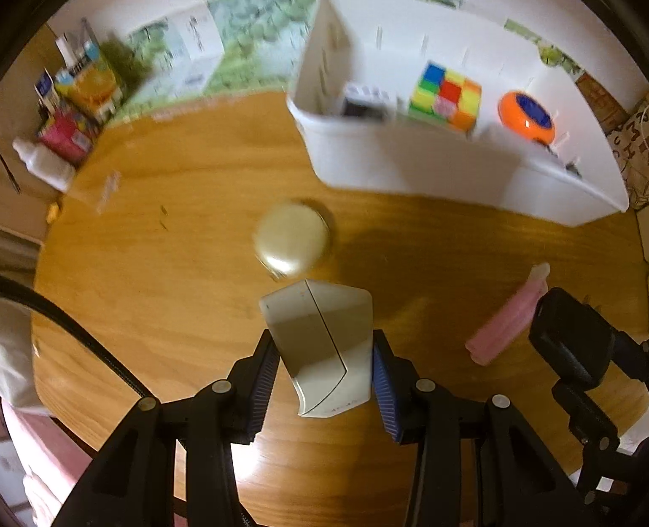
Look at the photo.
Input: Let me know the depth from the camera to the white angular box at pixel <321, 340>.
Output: roughly 10.1 centimeters
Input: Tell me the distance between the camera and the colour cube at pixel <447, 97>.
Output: roughly 17.6 centimeters
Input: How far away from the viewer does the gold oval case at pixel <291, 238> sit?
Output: roughly 16.1 centimeters
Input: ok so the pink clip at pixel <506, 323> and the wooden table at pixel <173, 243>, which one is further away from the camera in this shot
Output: the wooden table
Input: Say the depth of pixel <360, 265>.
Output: roughly 17.0 centimeters
